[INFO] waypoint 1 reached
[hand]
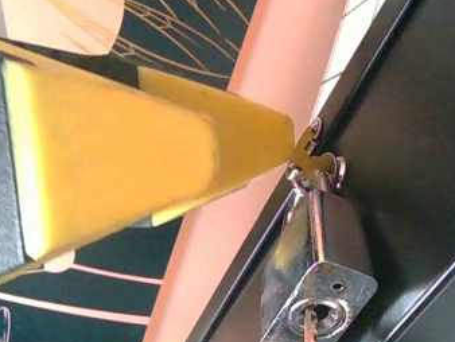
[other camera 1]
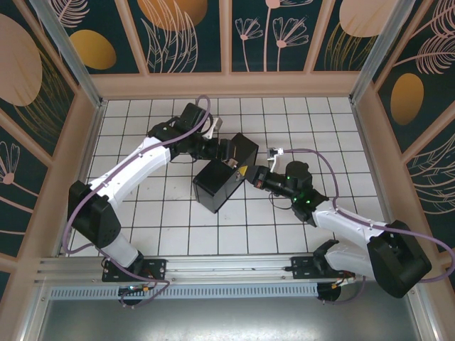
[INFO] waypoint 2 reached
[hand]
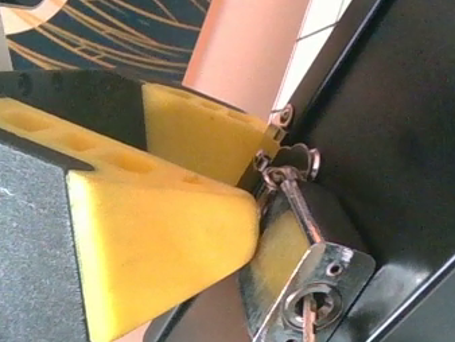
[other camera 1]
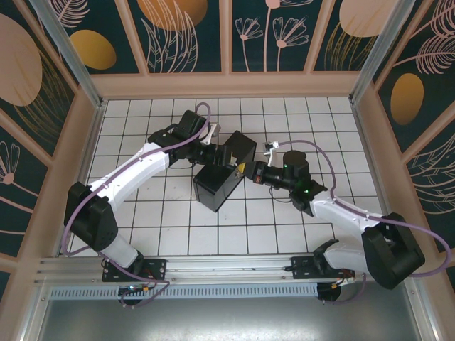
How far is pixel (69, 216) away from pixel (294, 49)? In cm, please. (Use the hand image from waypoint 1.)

74.2 centimetres

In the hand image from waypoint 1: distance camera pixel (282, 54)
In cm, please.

80.0 centimetres

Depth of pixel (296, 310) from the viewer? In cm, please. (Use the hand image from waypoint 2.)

11.1 centimetres

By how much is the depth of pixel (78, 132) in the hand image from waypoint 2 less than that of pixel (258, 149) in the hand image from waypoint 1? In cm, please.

6.2 centimetres

